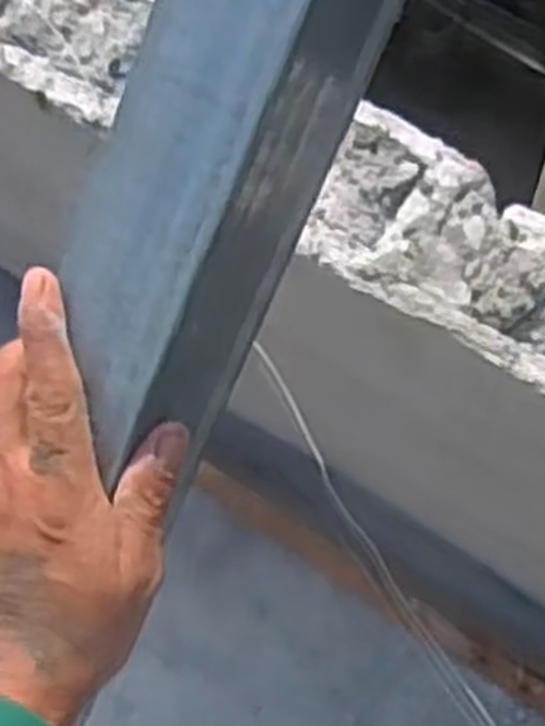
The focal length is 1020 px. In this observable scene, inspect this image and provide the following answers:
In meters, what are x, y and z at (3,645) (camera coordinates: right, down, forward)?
(-0.095, 0.101, 0.367)

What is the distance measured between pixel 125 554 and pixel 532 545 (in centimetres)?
83.5

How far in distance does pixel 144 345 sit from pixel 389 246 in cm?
37.0

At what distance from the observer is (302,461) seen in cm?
119.9

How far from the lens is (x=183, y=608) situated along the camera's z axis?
1199mm

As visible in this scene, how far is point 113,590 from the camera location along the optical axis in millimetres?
374

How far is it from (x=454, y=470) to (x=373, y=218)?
0.490 metres

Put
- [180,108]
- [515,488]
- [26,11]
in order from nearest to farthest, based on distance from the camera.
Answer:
[180,108] < [26,11] < [515,488]

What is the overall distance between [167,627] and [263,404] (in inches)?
11.23

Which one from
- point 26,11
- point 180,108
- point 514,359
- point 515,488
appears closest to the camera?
point 180,108

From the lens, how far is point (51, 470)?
14.69 inches

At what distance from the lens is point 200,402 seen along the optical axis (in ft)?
1.363

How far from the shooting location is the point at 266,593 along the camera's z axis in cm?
120.4

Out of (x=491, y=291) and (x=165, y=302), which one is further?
(x=491, y=291)

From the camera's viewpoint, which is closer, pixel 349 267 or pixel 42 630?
pixel 42 630

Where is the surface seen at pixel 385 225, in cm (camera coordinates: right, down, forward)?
(7.9, -9.3, 72.5)

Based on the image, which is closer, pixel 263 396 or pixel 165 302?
pixel 165 302

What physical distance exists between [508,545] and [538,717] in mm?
204

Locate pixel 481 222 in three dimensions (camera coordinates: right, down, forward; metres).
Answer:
(0.145, -0.096, 0.716)

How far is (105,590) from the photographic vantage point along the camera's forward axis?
14.67 inches

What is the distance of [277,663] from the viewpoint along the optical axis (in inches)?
46.99

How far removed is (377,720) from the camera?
3.833ft

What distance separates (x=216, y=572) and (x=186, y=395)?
2.753 ft
